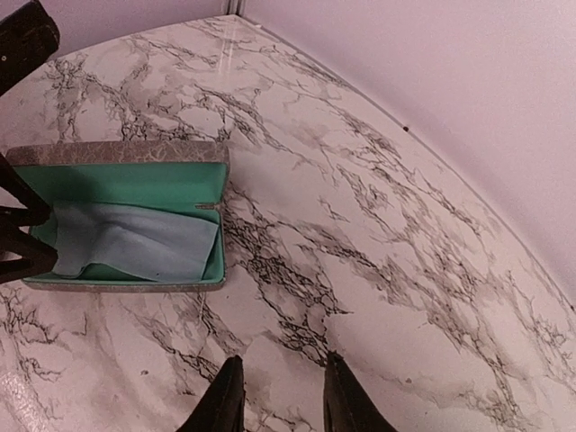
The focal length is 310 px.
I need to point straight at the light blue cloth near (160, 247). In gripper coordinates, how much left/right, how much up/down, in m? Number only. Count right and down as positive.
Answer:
(-0.088, 0.028)
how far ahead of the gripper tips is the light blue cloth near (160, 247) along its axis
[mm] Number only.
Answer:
121
